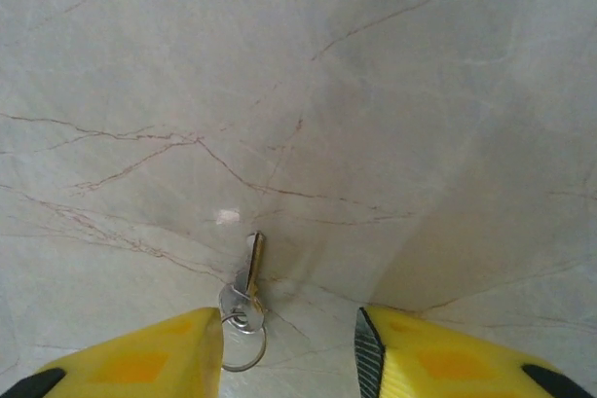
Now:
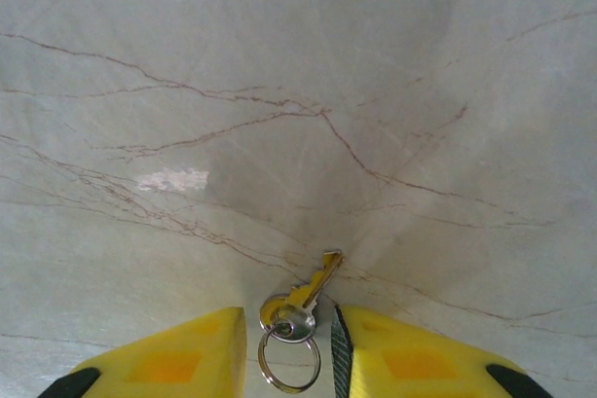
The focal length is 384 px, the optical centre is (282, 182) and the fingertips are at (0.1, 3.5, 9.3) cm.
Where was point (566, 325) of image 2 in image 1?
[468, 315]
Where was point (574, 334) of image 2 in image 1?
[480, 324]
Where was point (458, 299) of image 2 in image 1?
[361, 294]
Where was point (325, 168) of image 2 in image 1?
[215, 185]
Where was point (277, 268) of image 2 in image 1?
[206, 274]
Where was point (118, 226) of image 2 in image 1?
[89, 248]
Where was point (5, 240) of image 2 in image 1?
[22, 267]
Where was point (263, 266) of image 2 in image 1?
[196, 273]
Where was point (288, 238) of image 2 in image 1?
[207, 248]
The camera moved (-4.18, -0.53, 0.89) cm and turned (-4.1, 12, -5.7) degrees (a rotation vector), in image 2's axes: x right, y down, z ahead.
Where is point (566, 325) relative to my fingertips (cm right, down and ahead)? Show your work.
In image 1: (468, 315)
Lens distortion: small
With the camera's turn undone = (468, 315) rotated by (4.1, -12, 5.7) degrees = (363, 289)
Disparity in x = 363 − 566 = -203 px
Pixels from centre = 363 − 282 = 81 px
Depth = (focal length × move right − pixels from centre × move ahead) ÷ disparity = (384 × (-4.18) − 81 × 0.89) ÷ (-203) = (-1605.12 − 72.09) ÷ (-203) = -1677.21 ÷ (-203) = 8.3 cm
Right of the camera = (x − centre x) × depth ÷ focal length = (566 − 282) × 8.3 ÷ 384 = 6.1 cm
Down from the camera = (y − centre y) × depth ÷ focal length = (325 − 182) × 8.3 ÷ 384 = 3.1 cm
Offset = (right, down, depth) − fingertips = (6.1, 3.1, 8.3) − (0.1, 3.5, 9.3) = (6.0, -0.4, -1.0) cm
Would closing now pinch that exact spot? no
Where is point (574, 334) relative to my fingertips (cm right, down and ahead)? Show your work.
In image 1: (480, 324)
Lens distortion: small
With the camera's turn undone = (480, 324) rotated by (4.1, -12, 5.7) degrees = (372, 297)
Disparity in x = 372 − 574 = -202 px
Pixels from centre = 372 − 282 = 90 px
Depth = (focal length × move right − pixels from centre × move ahead) ÷ disparity = (384 × (-4.18) − 90 × 0.89) ÷ (-202) = (-1605.12 − 80.1) ÷ (-202) = -1685.22 ÷ (-202) = 8.3 cm
Right of the camera = (x − centre x) × depth ÷ focal length = (574 − 282) × 8.3 ÷ 384 = 6.3 cm
Down from the camera = (y − centre y) × depth ÷ focal length = (334 − 182) × 8.3 ÷ 384 = 3.3 cm
Offset = (right, down, depth) − fingertips = (6.3, 3.3, 8.3) − (0.1, 3.5, 9.3) = (6.2, -0.2, -1.0) cm
Would closing now pinch that exact spot? no
